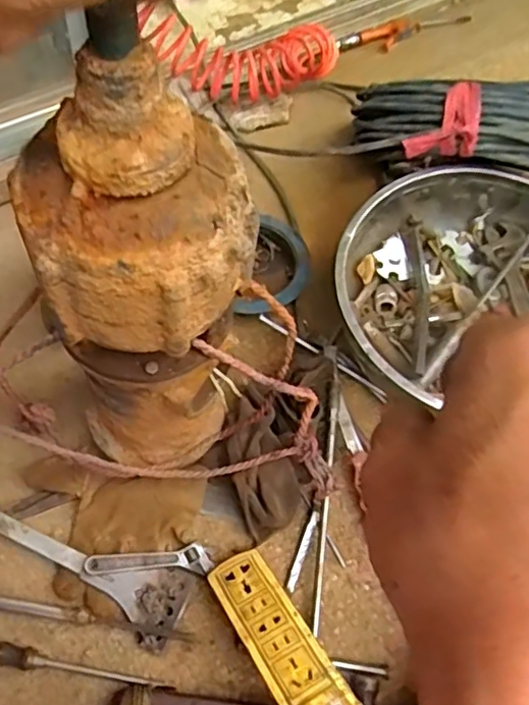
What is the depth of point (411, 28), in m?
1.124
